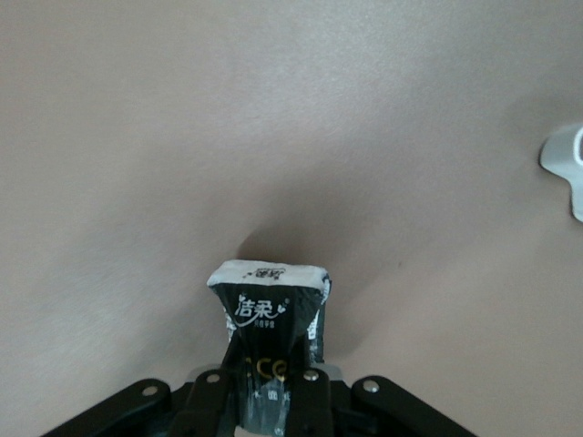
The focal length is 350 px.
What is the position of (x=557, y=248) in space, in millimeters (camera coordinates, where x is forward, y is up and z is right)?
(183, -15, 138)

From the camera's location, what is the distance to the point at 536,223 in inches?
7.08

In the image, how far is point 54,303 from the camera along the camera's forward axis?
0.177 metres

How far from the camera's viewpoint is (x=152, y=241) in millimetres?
173

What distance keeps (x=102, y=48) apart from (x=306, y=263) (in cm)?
13.5

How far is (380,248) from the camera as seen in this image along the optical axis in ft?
0.587

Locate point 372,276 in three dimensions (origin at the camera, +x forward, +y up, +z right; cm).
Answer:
(18.2, -2.9, 4.0)

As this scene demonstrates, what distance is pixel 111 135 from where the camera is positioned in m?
0.161

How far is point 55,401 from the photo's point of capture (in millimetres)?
189

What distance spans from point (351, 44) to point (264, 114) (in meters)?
0.050

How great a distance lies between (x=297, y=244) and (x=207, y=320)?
0.202 ft

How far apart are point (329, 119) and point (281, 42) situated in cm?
4.0

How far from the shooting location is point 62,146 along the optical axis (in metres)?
0.161

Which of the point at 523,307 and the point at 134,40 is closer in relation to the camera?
the point at 134,40

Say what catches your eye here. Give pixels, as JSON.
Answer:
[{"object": "white wavy ring", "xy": [567, 168]}]

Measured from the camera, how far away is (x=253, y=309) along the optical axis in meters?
0.130

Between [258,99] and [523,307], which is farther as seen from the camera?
[523,307]
